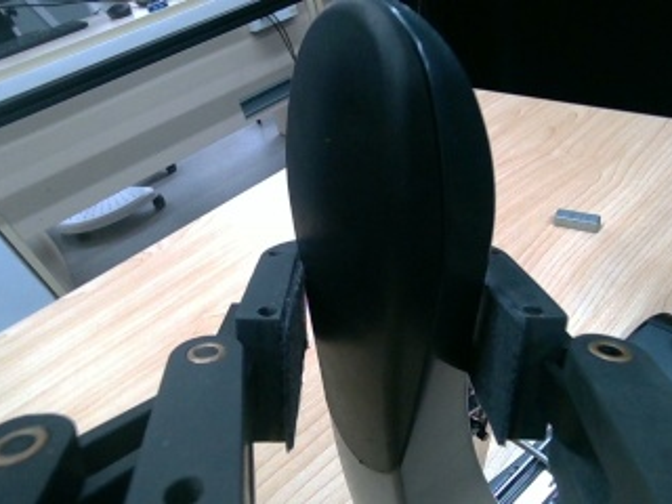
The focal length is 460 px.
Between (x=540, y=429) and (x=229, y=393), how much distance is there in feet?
0.167

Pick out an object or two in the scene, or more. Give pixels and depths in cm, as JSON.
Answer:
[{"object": "stapler lid", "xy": [391, 211], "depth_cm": 6.8}]

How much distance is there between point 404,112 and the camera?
0.209ft

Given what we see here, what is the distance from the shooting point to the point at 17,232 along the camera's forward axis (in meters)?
1.286

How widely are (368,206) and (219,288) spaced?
398mm

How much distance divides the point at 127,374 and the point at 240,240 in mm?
181

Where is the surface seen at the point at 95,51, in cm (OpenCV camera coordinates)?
(-57.6, -48.1, 108.0)

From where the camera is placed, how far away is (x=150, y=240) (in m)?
1.755

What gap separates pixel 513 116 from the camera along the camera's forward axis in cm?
57.2

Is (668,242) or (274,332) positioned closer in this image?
(274,332)

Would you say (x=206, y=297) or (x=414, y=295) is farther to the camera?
(x=206, y=297)

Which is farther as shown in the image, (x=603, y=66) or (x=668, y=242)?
(x=603, y=66)

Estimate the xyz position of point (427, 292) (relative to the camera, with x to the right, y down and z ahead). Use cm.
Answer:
(1.4, 0.6, 7.2)

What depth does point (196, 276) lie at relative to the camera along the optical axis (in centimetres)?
47.5

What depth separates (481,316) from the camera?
0.082 meters

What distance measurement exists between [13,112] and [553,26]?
1333mm

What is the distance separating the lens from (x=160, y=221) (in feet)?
6.043

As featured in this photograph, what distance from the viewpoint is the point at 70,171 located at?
1315 mm
